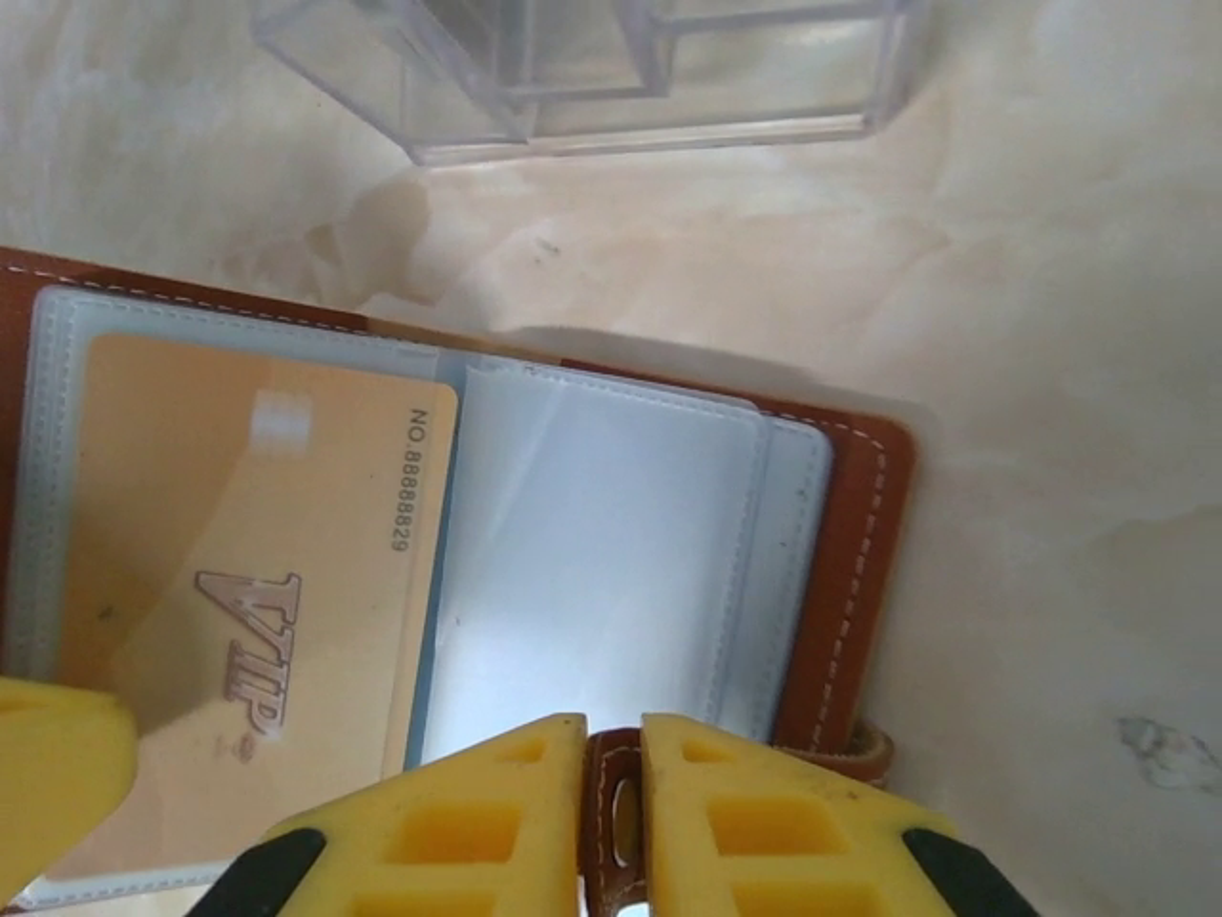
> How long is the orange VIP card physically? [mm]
81 mm
